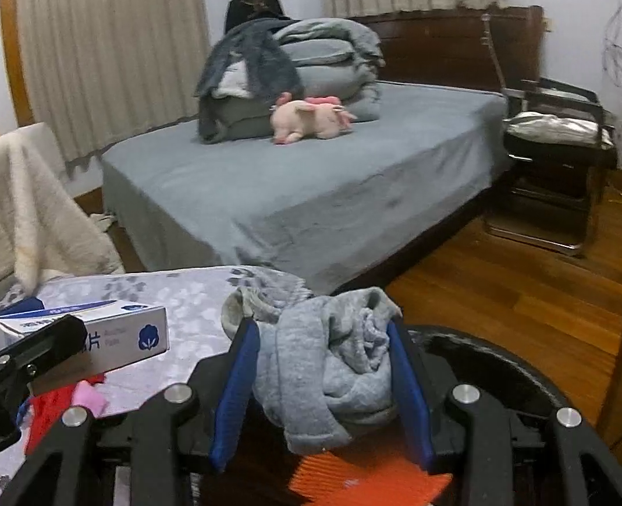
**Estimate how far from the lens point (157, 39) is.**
roughly 214.2 cm

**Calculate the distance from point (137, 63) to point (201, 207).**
roughly 205.7 cm

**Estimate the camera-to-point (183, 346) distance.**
roughly 39.4 cm

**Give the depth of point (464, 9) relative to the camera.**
roughly 173.9 cm

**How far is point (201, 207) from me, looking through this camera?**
roughly 85.3 cm

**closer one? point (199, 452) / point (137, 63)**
point (199, 452)

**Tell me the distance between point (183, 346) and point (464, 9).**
roughly 241.6 cm

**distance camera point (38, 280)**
roughly 54.4 cm

